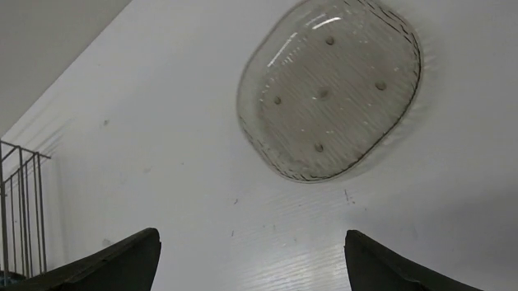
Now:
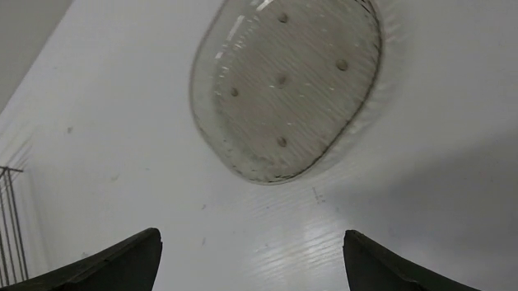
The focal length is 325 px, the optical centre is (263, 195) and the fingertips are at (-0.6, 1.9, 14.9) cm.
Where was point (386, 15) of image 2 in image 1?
[424, 46]
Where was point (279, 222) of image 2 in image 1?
[309, 220]
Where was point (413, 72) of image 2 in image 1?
[444, 97]
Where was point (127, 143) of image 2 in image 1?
[163, 139]
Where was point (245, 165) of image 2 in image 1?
[283, 165]
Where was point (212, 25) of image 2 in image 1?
[265, 41]
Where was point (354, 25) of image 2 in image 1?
[394, 52]
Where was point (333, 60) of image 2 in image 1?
[373, 80]
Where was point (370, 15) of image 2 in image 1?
[411, 45]
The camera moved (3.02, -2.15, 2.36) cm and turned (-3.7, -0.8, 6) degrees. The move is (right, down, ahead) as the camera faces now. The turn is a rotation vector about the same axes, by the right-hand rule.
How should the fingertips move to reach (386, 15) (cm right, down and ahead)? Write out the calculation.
Same point in image 1: (424, 46)
Lens distortion: small
Without the rotation = (424, 46) rotated by (3.7, 0.8, -6) degrees = (417, 1)
Parallax in x = 417 - 386 = 31 px
Pixels from centre = 417 - 263 = 154 px
Depth = (focal length * move right - pixels from centre * move ahead) / parallax = (325 * 3.02 - 154 * 2.36) / 31 = (981.5 - 363.44) / 31 = 618.06 / 31 = 19.9 cm
Right of the camera ~ 7.7 cm
Down from the camera ~ -11.2 cm
Offset = (right, down, depth) - fingertips = (7.7, -11.2, 19.9) - (-0.6, 1.9, 14.9) = (8.3, -13.1, 5.0) cm
Would closing now pinch that exact spot? no
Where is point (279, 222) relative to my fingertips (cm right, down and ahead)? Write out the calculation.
Same point in image 1: (309, 220)
Lens distortion: small
Without the rotation = (309, 220) rotated by (3.7, 0.8, -6) degrees = (315, 194)
Parallax in x = 315 - 279 = 36 px
Pixels from centre = 315 - 263 = 52 px
Depth = (focal length * move right - pixels from centre * move ahead) / parallax = (325 * 3.02 - 52 * 2.36) / 36 = (981.5 - 122.72) / 36 = 858.78 / 36 = 23.9 cm
Right of the camera = (x - centre x) * depth / focal length = (279 - 263) * 23.9 / 325 = 1.2 cm
Down from the camera = (y - centre y) * depth / focal length = (222 - 195) * 23.9 / 325 = 2.0 cm
Offset = (right, down, depth) - fingertips = (1.2, 2.0, 23.9) - (-0.6, 1.9, 14.9) = (1.8, 0.1, 9.0) cm
Would closing now pinch that exact spot? no
